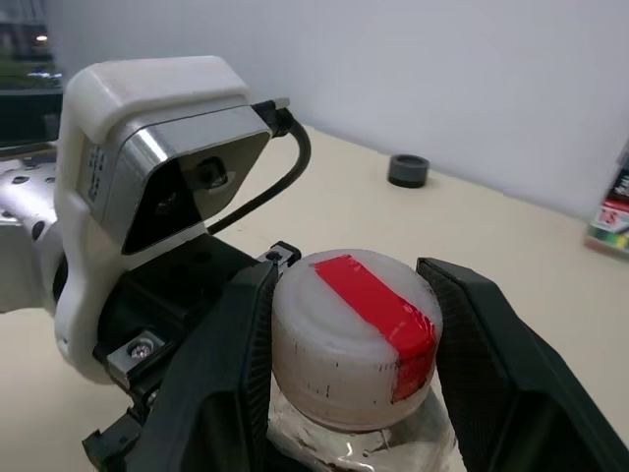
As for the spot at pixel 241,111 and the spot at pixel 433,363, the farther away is the spot at pixel 241,111.
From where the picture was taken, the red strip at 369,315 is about 0.081 metres away.
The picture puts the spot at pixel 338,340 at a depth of 0.077 metres.
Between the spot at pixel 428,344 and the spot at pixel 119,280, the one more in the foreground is the spot at pixel 428,344.
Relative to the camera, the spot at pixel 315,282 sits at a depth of 0.089 metres.
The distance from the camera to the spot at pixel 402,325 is 0.078 metres.
